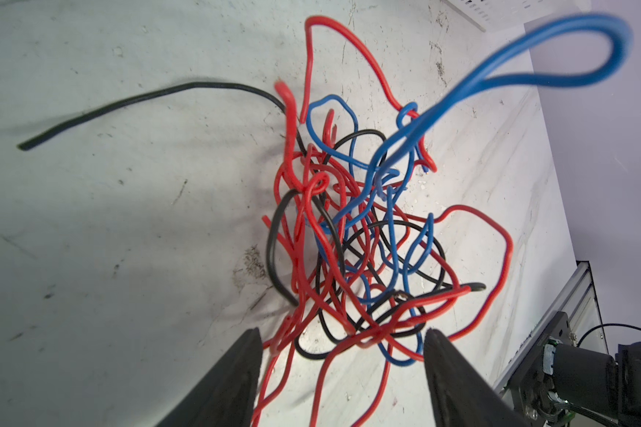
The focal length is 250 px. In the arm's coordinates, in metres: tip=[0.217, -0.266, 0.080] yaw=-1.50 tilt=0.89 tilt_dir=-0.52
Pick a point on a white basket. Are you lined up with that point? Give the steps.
White basket: at (500, 7)
Going straight down, the gripper lands at: (286, 321)
Gap right in the picture ≈ 0.243 m
Gap up in the picture ≈ 0.322 m
Picture right, in the arm's axes = (cos(yaw), sin(yaw)) = (cos(-1.50), sin(-1.50)) = (0.071, -0.997)
Picture up, in the arm's axes = (-sin(yaw), cos(yaw)) = (0.997, 0.071)
Move = gap right × picture right + gap up × picture up = 0.243 × (0.071, -0.997) + 0.322 × (0.997, 0.071) = (0.338, -0.219) m
Target = tip + move = (0.217, -0.266) + (0.338, -0.219) = (0.555, -0.485) m
Distance to move = √(0.338² + (-0.219)²) = 0.403 m
Lined up (within 0.02 m)? 0.403 ≥ 0.02, so no
